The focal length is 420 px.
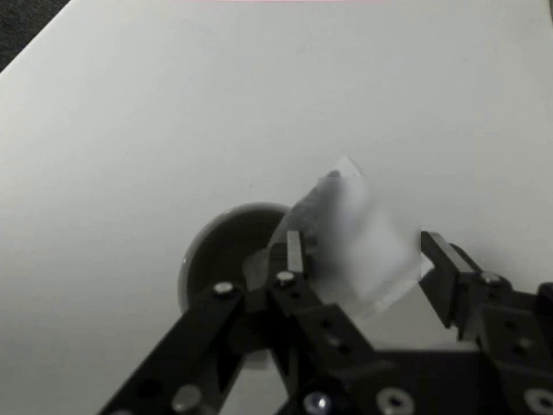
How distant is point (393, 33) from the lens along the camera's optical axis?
1.095ft

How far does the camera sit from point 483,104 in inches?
13.43

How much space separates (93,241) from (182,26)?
0.527 ft

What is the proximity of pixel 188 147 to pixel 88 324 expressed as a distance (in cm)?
12.8

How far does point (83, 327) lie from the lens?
10.28 inches

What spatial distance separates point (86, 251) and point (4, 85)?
117 mm

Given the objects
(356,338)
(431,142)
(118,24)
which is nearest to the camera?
(356,338)

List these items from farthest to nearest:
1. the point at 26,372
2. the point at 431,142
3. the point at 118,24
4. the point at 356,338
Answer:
1. the point at 431,142
2. the point at 118,24
3. the point at 26,372
4. the point at 356,338

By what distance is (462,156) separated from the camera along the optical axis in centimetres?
32.9

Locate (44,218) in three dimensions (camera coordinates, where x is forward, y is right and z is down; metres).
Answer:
(0.267, -0.144, 0.007)

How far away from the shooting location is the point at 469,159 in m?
0.33

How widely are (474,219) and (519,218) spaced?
1.65 inches

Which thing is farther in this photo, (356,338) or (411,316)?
(411,316)

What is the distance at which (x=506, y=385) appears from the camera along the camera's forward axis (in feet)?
0.25

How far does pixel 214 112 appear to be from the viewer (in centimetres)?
29.6

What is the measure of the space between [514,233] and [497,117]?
0.10 meters

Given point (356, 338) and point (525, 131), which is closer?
point (356, 338)

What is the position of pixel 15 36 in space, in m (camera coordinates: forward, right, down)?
(1.219, -0.735, -0.483)

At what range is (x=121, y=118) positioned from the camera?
28.4cm

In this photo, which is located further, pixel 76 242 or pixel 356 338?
pixel 76 242

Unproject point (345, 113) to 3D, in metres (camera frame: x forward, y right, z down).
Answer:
(0.315, 0.052, -0.070)

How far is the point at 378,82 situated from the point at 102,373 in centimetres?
27.9

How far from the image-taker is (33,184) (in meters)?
0.27
